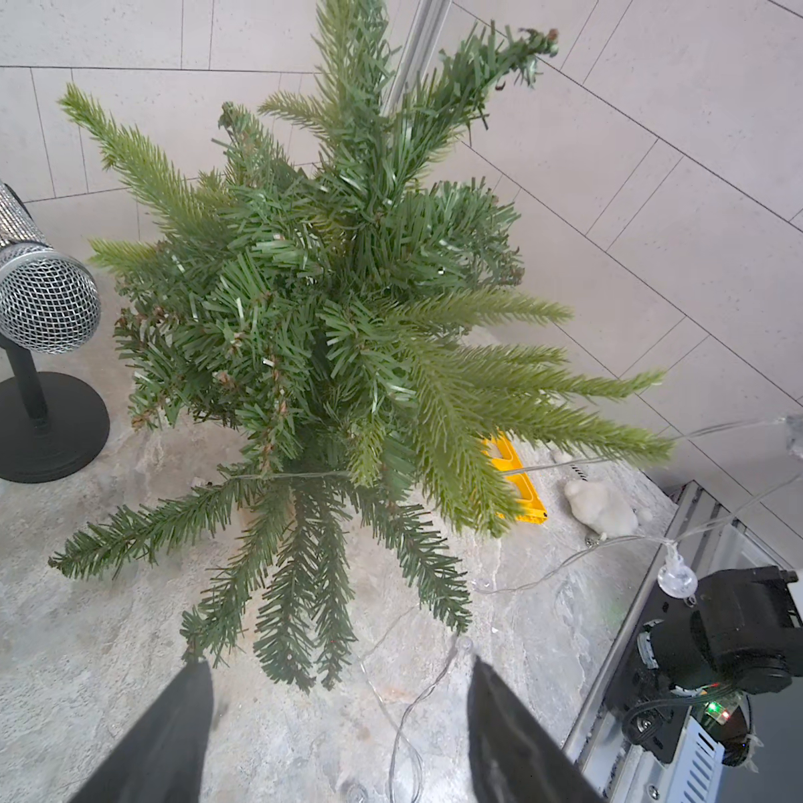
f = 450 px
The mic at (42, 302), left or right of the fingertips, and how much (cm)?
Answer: Left: 14.9 cm.
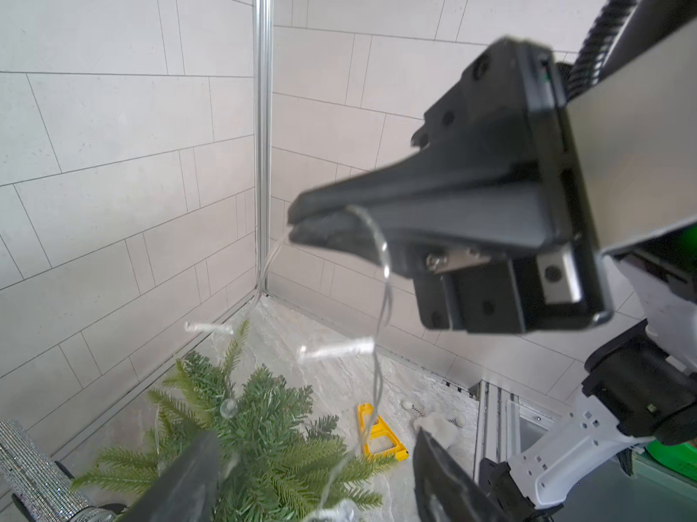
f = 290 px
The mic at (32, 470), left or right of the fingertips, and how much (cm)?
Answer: Left: 31.8 cm.
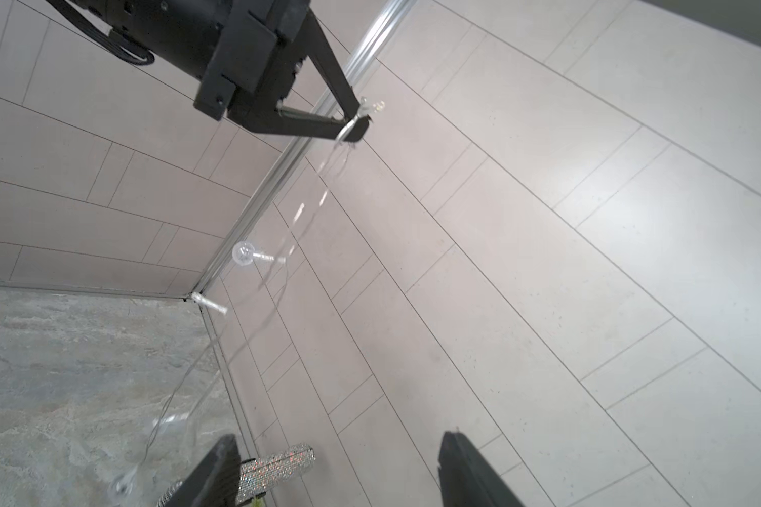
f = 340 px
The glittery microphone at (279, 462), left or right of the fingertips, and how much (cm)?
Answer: Left: 8.6 cm.
